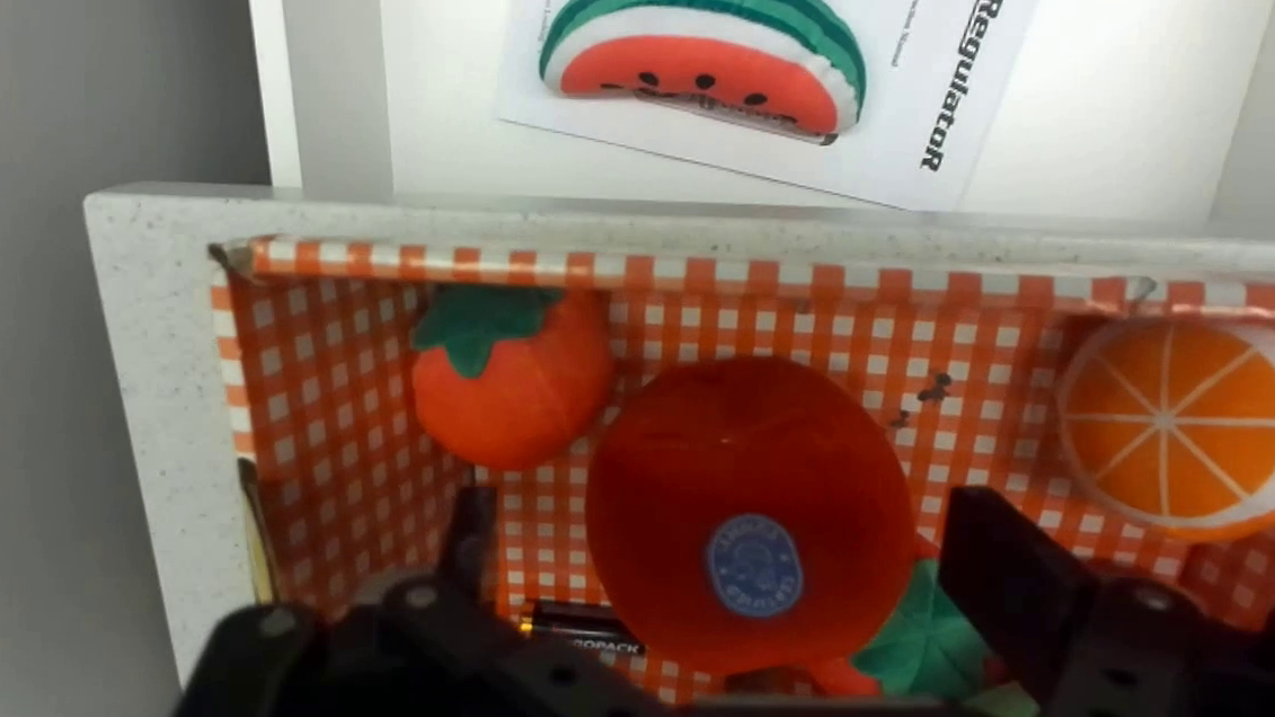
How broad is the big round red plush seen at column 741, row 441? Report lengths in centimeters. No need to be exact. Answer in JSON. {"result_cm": 8}
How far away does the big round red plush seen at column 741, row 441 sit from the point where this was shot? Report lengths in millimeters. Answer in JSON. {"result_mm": 191}
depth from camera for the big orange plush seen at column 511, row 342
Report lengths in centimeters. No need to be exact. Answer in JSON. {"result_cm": 20}
